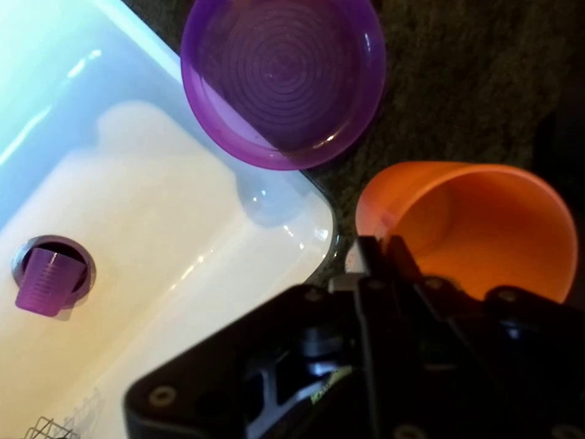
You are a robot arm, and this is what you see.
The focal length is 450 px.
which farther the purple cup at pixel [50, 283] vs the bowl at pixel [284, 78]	purple cup
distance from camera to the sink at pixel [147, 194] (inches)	26
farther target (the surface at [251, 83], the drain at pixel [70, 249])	drain at pixel [70, 249]
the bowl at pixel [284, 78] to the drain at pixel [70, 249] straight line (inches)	17
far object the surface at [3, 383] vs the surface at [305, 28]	surface at [3, 383]
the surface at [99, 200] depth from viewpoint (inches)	25
